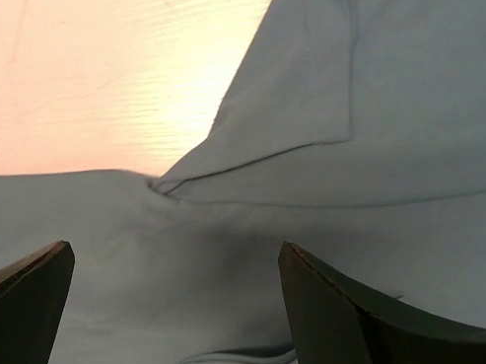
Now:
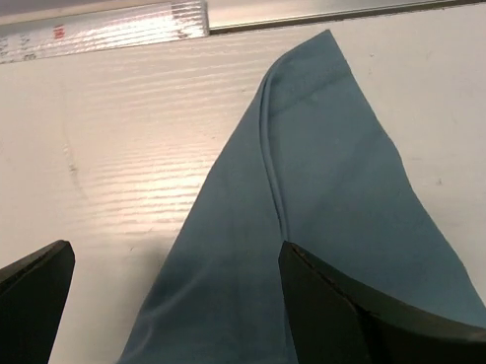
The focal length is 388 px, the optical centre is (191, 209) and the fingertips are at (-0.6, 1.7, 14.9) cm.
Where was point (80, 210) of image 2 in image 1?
[168, 21]
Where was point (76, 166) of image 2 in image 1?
out of view
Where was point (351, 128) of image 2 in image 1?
out of view
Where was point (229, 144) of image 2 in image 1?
out of view
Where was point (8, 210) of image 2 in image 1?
[104, 27]
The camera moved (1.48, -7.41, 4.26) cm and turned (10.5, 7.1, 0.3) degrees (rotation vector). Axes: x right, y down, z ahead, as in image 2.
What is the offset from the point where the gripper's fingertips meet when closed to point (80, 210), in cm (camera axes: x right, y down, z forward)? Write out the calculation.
In image 1: (168, 21)
Lens distortion: small
Without the rotation = (168, 21) rotated by (-10.5, -7.1, -0.3) degrees = (121, 101)
Shift in y = 101 - 210 = -109 px
Pixels from centre = 101 - 209 = -108 px
Depth = (focal length * move down - pixels from centre * move ahead) / shift = (388 * (-7.41) - (-108) * 4.26) / (-109) = (-2875.08 - (-460.08)) / (-109) = -2415 / (-109) = 22.2 cm
Right of the camera = (x - centre x) * depth / focal length = (80 - 191) * 22.2 / 388 = -6.4 cm
Down from the camera = (y - centre y) * depth / focal length = (210 - 209) * 22.2 / 388 = 0.1 cm
From the fingertips = (right, down, depth) - fingertips = (-6.4, 0.1, 22.2) - (-0.6, 1.7, 14.9) = (-5.8, -1.6, 7.3) cm
Between the fingers? no
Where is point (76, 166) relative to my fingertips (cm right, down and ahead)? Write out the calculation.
In image 1: out of view, so can't triangulate
Depth by eye ~ 21.8 cm
Right of the camera = (x - centre x) * depth / focal length = (76 - 191) * 21.8 / 388 = -6.5 cm
Down from the camera = (y - centre y) * depth / focal length = (166 - 209) * 21.8 / 388 = -2.4 cm
From the fingertips = (right, down, depth) - fingertips = (-6.5, -2.4, 21.8) - (-0.6, 1.7, 14.9) = (-5.9, -4.1, 6.9) cm
Between the fingers? no
